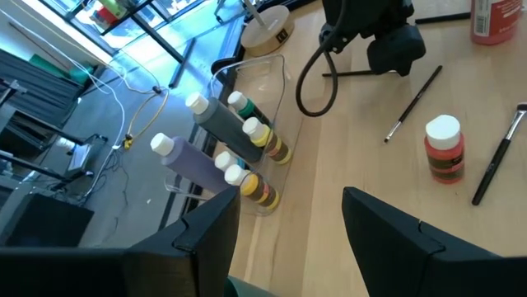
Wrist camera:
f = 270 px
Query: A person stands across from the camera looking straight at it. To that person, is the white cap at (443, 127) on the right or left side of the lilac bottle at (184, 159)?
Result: Left
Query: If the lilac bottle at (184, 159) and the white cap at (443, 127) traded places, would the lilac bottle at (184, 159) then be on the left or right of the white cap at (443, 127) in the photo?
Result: Right
